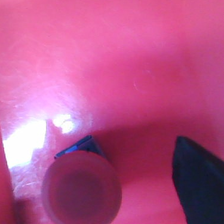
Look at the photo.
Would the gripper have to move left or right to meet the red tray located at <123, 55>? right
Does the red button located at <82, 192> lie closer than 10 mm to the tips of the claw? No.
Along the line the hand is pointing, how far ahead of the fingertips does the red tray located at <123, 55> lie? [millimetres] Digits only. 109
